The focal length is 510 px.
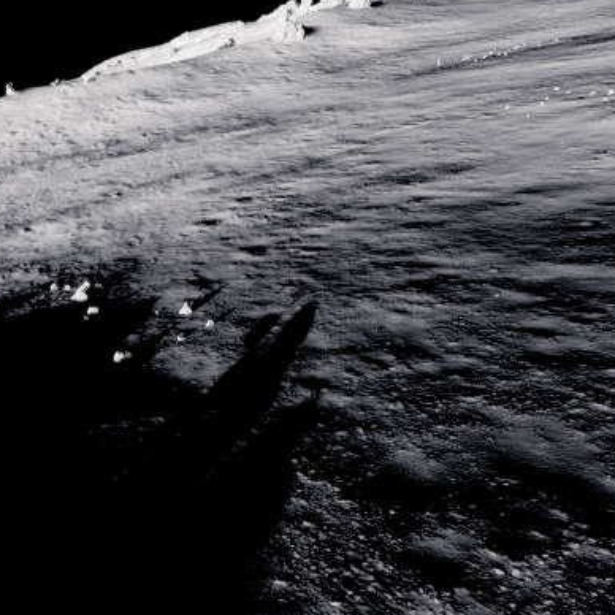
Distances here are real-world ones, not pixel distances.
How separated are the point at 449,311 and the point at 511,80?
31519 millimetres

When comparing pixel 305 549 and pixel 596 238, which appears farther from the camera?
pixel 596 238

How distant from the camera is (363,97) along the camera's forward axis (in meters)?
42.5

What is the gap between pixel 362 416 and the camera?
7.54m

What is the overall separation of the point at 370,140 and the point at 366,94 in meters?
15.9

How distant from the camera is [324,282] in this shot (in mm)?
13085

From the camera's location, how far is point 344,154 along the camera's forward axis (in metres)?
28.0

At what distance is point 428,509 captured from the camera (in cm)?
565

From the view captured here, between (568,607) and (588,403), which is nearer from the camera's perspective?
(568,607)

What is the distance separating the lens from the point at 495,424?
23.3 feet

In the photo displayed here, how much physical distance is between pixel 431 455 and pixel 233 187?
22.1 metres

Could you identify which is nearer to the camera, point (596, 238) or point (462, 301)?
point (462, 301)

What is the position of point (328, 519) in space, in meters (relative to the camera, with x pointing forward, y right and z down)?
(5.57, 0.24, 2.41)

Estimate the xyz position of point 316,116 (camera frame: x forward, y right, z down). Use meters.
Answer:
(38.80, 0.26, -13.15)

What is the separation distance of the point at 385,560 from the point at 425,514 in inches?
32.1

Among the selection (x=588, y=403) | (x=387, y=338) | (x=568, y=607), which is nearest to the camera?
(x=568, y=607)

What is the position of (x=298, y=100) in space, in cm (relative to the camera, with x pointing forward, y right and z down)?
(4768, -120, -1754)

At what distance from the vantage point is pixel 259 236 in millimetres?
18212

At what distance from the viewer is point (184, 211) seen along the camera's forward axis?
24.2 meters

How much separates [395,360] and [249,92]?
52.6m

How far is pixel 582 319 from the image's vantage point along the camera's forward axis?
9.87m

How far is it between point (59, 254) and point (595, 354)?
20.3 meters

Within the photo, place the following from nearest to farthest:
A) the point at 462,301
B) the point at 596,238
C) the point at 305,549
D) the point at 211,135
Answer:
the point at 305,549 → the point at 462,301 → the point at 596,238 → the point at 211,135
